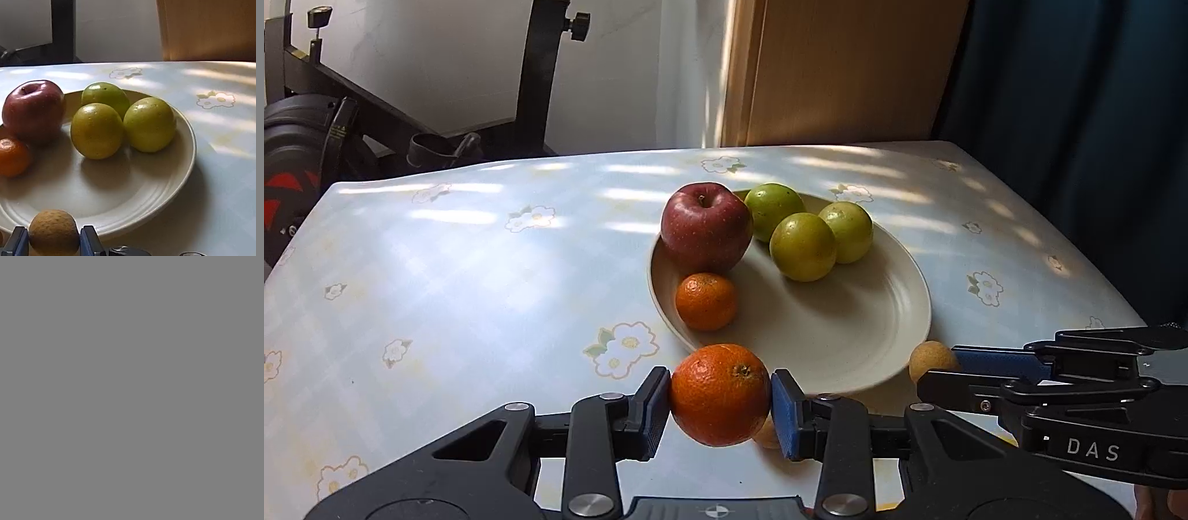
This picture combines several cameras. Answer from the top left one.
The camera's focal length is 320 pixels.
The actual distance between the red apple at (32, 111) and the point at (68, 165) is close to 2.3 inches.
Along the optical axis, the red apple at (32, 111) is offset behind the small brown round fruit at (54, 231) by 5.9 inches.
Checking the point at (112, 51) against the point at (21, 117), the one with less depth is the point at (21, 117).
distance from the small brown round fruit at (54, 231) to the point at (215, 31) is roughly 16.4 inches
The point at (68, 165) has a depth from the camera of 11.4 inches.
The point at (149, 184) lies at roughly 10.2 inches from the camera.
